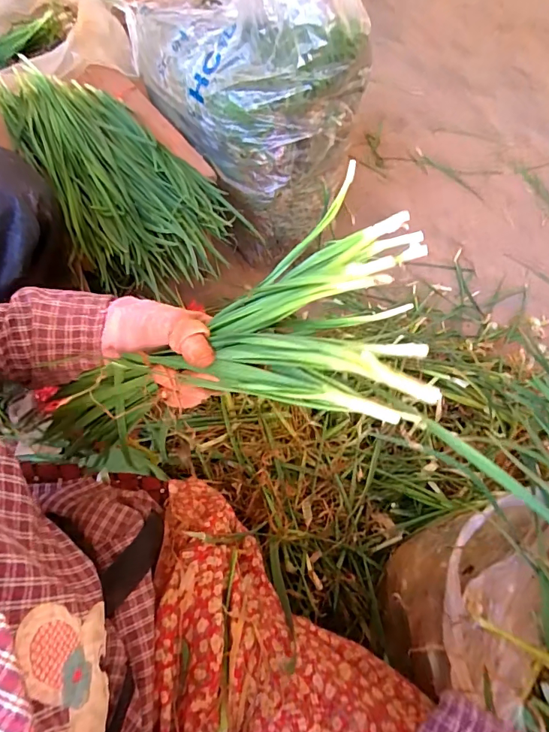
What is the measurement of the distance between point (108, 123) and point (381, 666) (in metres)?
0.912

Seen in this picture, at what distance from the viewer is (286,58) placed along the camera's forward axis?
0.698 m

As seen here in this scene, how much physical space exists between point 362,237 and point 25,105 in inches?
30.23

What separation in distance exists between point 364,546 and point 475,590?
0.337m

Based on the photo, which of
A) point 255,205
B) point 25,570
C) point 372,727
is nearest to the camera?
point 25,570

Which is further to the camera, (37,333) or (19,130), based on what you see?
(19,130)

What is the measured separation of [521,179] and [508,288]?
53.6cm

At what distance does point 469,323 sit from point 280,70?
68.5 centimetres

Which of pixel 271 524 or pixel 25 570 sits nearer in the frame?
pixel 25 570

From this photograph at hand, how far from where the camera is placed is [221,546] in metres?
0.440

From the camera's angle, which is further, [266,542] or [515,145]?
[515,145]

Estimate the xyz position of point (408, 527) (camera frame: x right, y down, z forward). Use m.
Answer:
(0.217, 0.264, 0.684)

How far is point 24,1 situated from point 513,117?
62.12 inches

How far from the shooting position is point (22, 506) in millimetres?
267

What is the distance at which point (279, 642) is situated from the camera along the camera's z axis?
38.6 centimetres

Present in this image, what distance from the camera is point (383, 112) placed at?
149.8cm

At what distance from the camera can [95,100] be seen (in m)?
0.836

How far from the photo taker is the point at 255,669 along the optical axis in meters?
0.351

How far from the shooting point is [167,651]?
0.356 metres

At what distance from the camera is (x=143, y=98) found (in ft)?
2.925

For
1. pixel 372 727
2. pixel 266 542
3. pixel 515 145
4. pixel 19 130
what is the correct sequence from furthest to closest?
pixel 515 145
pixel 19 130
pixel 266 542
pixel 372 727

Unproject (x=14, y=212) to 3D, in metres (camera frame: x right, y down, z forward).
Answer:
(-0.310, -0.182, 0.496)

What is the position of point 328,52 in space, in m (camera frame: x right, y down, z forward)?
(0.085, -0.494, 0.671)
